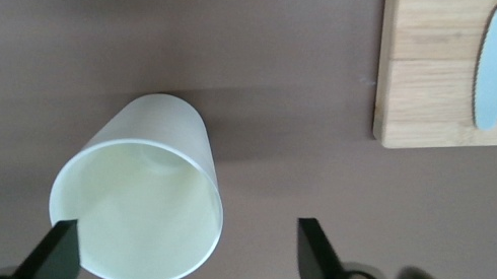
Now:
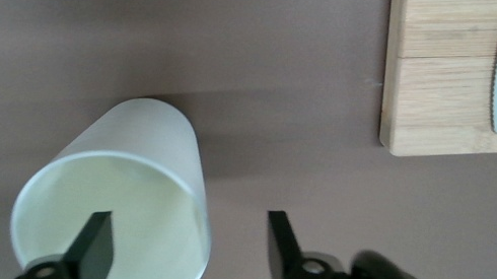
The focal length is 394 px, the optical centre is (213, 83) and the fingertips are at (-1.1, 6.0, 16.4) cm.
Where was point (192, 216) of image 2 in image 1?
[207, 198]
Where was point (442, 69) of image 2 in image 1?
[429, 70]
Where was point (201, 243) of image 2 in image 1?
[215, 220]
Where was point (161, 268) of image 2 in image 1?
[178, 243]
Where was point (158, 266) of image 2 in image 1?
[175, 241]
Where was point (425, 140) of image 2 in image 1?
[414, 134]
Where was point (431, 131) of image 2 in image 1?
[419, 126]
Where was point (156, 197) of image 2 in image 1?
[172, 182]
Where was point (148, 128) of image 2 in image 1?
[165, 120]
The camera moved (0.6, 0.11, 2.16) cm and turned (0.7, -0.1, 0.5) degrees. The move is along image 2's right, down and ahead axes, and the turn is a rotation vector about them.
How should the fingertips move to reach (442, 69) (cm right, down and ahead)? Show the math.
Match in image 1: (429, 70)
Lens distortion: small
Corrected for the turn = (429, 70) rotated by (-0.7, 0.1, -0.5) degrees = (430, 73)
Shift in x = 430 − 442 = -12 px
Pixels from centre = 430 − 213 = 217 px
Depth = (focal length × move right − pixels from centre × move ahead) / shift = (394 × 0.6 − 217 × 2.16) / (-12) = (236.4 − 468.72) / (-12) = -232.32 / (-12) = 19.4 cm
Right of the camera = (x − centre x) × depth / focal length = (442 − 213) × 19.4 / 394 = 11.3 cm
Down from the camera = (y − centre y) × depth / focal length = (69 − 83) × 19.4 / 394 = -0.7 cm
Offset = (right, down, depth) − fingertips = (11.3, -0.7, 19.4) − (-1.1, 6.0, 16.4) = (12.4, -6.7, 3.0) cm
Would closing now pinch that exact spot? no
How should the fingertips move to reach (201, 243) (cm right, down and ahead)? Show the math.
Match in image 1: (215, 220)
Lens distortion: small
Corrected for the turn = (215, 220) rotated by (-0.7, 0.1, -0.5) degrees = (217, 225)
Shift in y = 225 − 243 = -18 px
Pixels from centre = 225 − 83 = 142 px
Depth = (focal length × move down − pixels from centre × move ahead) / shift = (394 × 0.11 − 142 × 2.16) / (-18) = (43.34 − 306.72) / (-18) = -263.38 / (-18) = 14.6 cm
Right of the camera = (x − centre x) × depth / focal length = (201 − 213) × 14.6 / 394 = -0.4 cm
Down from the camera = (y − centre y) × depth / focal length = (243 − 83) × 14.6 / 394 = 5.9 cm
Offset = (right, down, depth) − fingertips = (-0.4, 5.9, 14.6) − (-1.1, 6.0, 16.4) = (0.7, -0.1, -1.8) cm
Would closing now pinch that exact spot? yes
